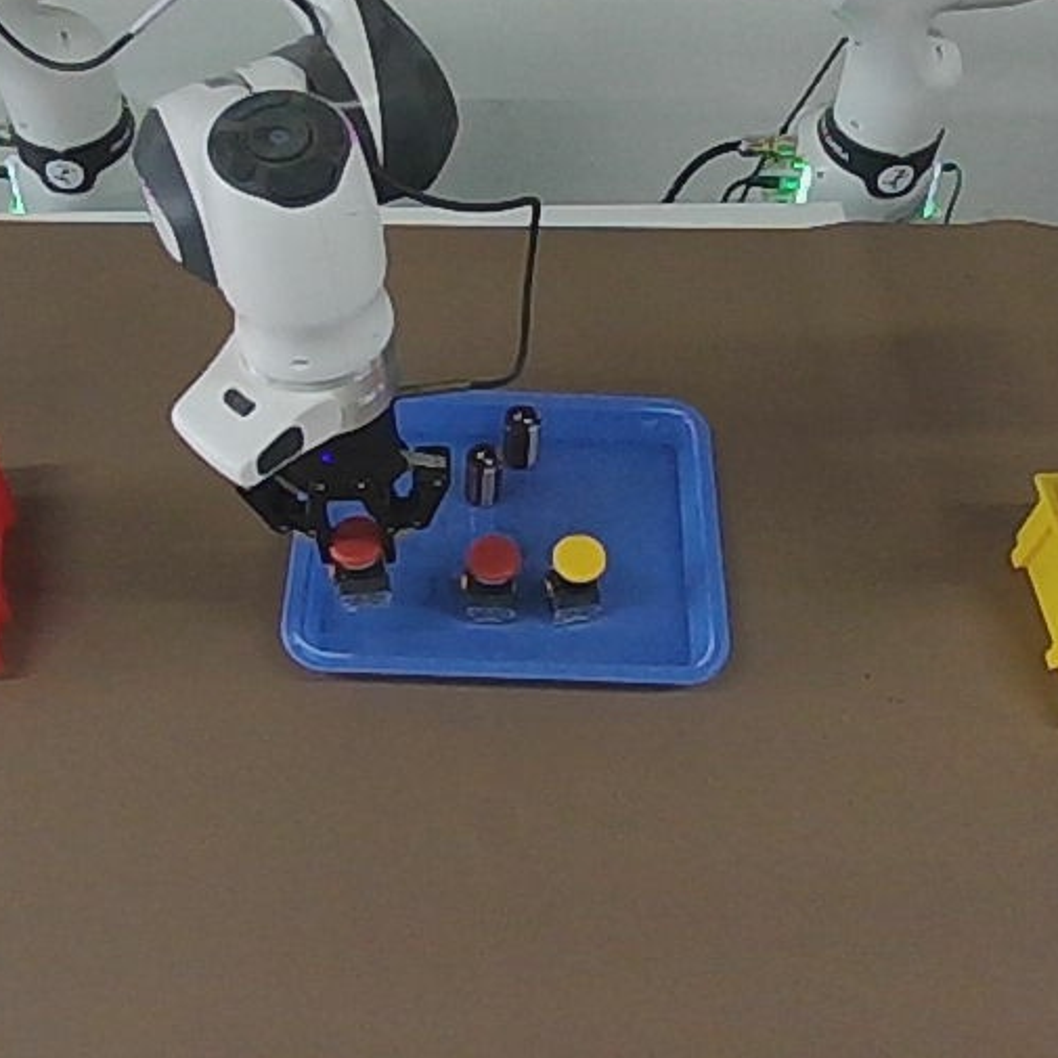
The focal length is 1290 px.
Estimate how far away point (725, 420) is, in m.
1.107
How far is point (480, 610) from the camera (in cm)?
98.3
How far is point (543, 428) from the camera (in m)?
1.087
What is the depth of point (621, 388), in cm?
109.5
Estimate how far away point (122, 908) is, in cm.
85.9
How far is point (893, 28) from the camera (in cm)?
116.4
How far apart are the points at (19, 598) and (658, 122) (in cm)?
130.4
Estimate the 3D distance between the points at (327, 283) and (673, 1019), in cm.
52.3
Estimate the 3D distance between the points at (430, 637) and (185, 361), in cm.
35.1
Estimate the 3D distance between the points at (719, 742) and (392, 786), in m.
0.240
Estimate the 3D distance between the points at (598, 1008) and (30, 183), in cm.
97.1
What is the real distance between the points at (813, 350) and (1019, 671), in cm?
33.8
